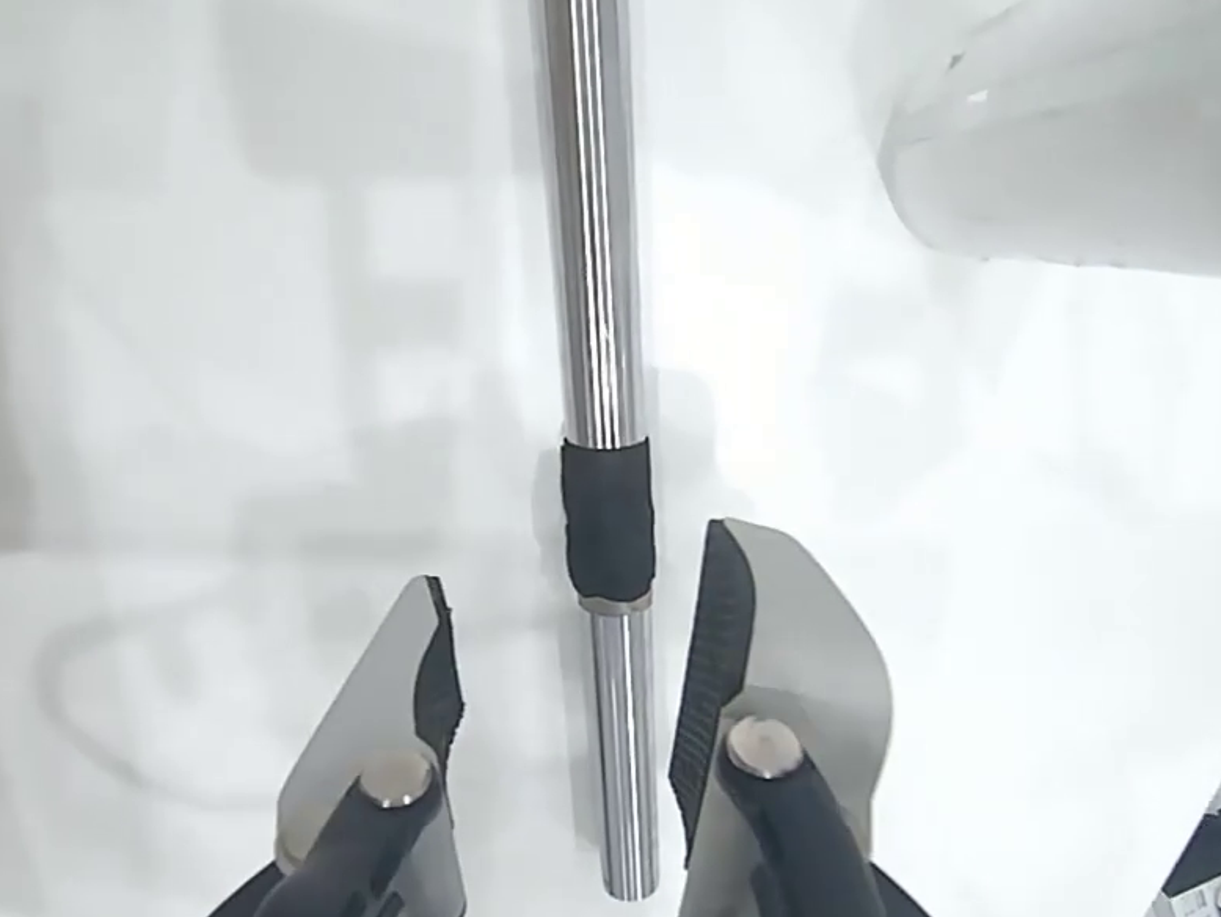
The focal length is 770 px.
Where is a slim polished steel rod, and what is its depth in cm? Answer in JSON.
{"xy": [586, 112], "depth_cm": 13.4}
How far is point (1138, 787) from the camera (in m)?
0.210
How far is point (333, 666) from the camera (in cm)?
18.9
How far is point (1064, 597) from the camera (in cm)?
18.5
